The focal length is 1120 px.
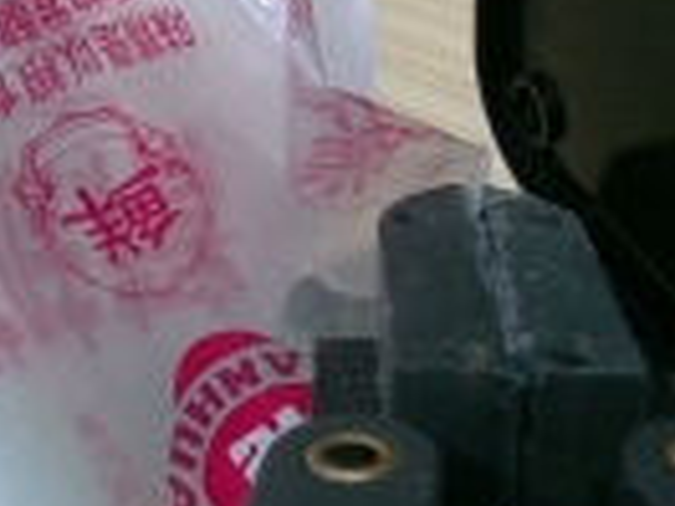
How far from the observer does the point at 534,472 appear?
0.08 metres

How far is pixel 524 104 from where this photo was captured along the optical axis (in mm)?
148

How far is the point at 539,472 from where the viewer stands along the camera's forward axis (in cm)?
8.0

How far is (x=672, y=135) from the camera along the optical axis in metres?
0.11

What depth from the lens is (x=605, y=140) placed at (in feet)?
0.44

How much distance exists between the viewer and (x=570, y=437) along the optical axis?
3.14 inches
